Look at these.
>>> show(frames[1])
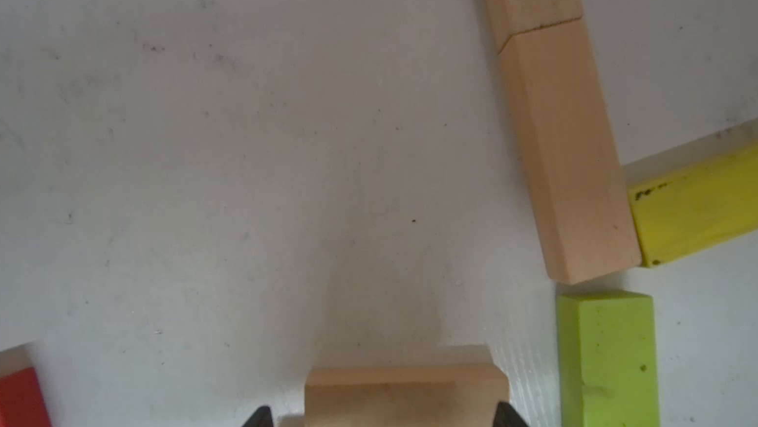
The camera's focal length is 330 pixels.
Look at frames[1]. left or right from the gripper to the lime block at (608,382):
right
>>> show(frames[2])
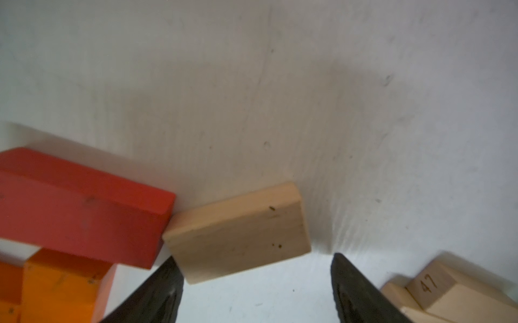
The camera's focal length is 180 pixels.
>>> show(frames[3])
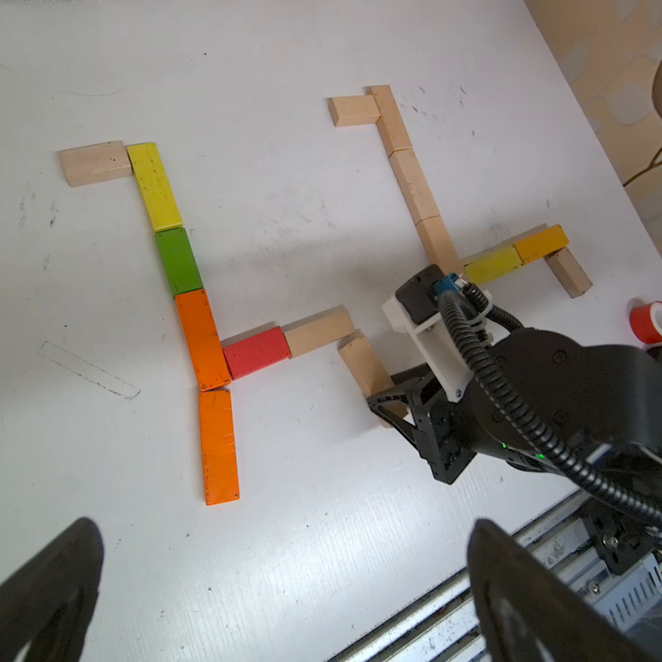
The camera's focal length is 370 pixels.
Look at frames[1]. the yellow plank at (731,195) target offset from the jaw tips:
right by 13 centimeters, up by 5 centimeters, forward by 6 centimeters
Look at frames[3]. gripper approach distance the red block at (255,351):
24 centimeters
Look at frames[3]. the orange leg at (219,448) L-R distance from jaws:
left by 6 centimeters
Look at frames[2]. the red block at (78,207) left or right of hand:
left
